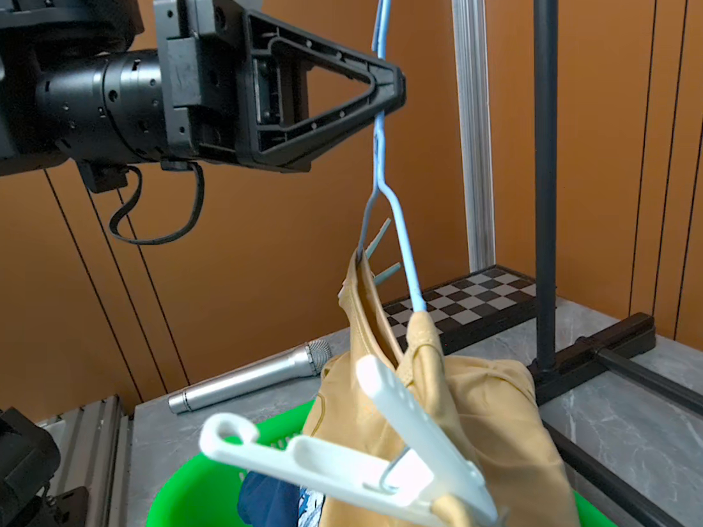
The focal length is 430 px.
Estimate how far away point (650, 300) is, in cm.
64.3
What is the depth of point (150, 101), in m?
0.218
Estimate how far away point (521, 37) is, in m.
0.712
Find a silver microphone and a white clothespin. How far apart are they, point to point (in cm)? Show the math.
Silver microphone: at (301, 363), depth ≈ 63.4 cm
White clothespin: at (450, 478), depth ≈ 9.5 cm
Offset across the image ≈ 16.4 cm
Depth offset = 63.4 − 9.5 = 53.9 cm
Distance = √(offset across the image² + depth offset²) = √(16.4² + 53.9²) = 56.3 cm
